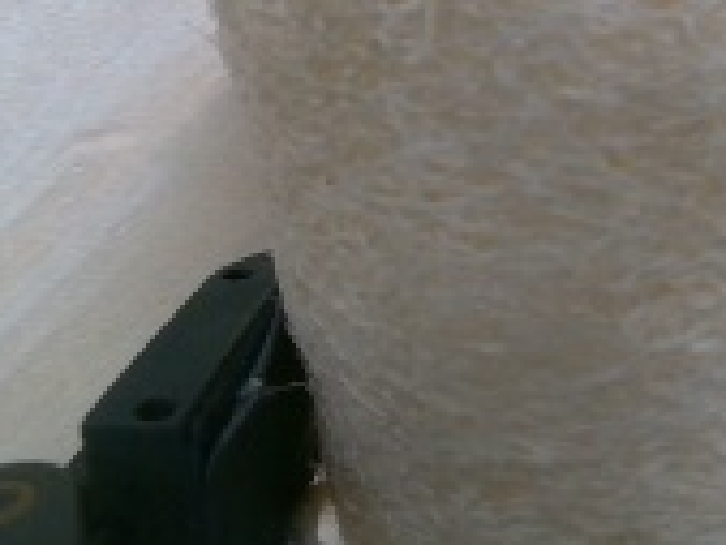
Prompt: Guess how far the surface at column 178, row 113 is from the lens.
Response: 13.5cm

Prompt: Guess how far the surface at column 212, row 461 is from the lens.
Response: 7.1cm

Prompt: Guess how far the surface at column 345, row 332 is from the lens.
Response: 6.5cm

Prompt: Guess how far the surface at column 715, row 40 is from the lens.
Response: 4.7cm

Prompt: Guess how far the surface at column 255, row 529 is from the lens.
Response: 8.0cm

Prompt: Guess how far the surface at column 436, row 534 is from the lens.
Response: 6.6cm

